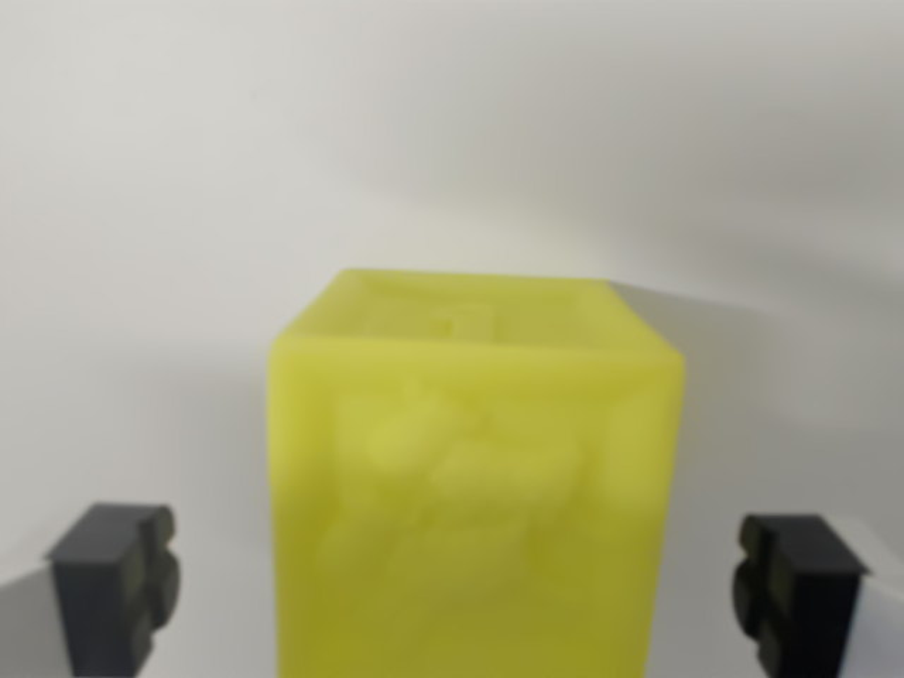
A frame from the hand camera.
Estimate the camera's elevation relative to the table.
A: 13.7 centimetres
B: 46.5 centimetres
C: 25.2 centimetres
A: 13.7 centimetres
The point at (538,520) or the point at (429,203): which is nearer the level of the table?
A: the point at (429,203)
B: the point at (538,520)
A: the point at (429,203)
